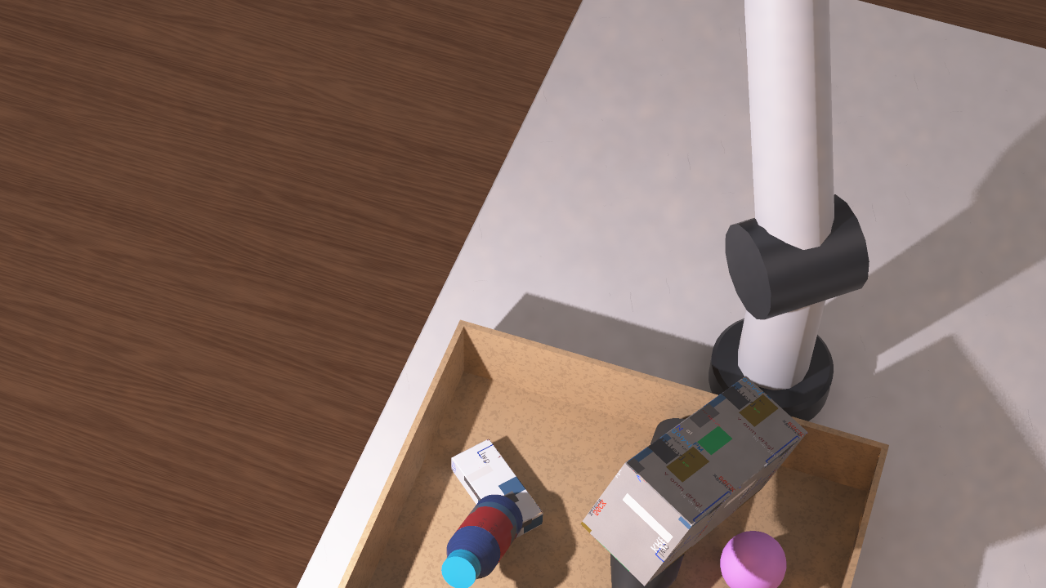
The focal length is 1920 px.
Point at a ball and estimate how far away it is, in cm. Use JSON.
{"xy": [753, 561], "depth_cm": 162.7}
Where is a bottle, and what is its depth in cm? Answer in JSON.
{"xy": [481, 541], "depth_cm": 159.5}
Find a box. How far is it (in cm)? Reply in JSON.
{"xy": [692, 479], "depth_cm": 152.2}
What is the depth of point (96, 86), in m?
3.19
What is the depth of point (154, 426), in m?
2.78
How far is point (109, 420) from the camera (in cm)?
278.3
